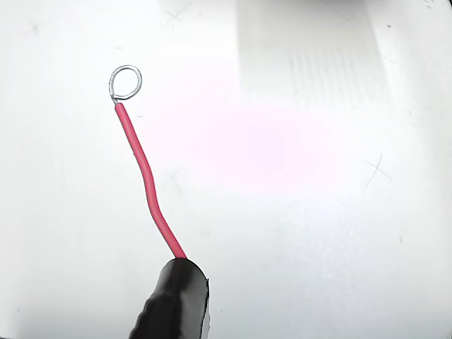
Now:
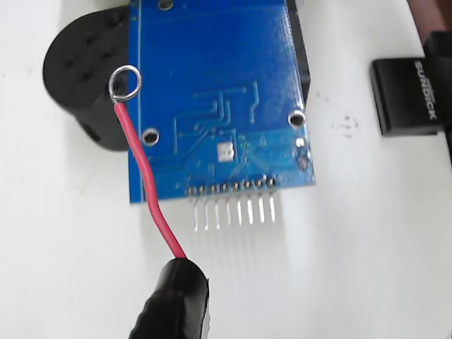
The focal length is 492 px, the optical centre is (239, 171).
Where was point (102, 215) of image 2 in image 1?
[202, 31]
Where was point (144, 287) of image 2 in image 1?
[242, 94]
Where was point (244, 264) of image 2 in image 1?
[350, 82]
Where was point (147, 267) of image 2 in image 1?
[249, 75]
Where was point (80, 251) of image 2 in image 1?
[171, 59]
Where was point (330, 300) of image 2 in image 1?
[435, 126]
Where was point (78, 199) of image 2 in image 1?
[177, 18]
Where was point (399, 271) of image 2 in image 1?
out of view
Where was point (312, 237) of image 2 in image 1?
[413, 70]
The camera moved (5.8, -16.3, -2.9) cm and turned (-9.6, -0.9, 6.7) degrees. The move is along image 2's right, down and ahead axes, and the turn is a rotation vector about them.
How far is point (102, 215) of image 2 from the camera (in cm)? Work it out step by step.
Same point in image 1: (202, 31)
Lens distortion: too large to triangulate
Depth by eye ≈ 30.8 cm
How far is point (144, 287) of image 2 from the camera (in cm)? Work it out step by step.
Same point in image 1: (242, 94)
Lens distortion: too large to triangulate
Depth by eye ≈ 29.5 cm
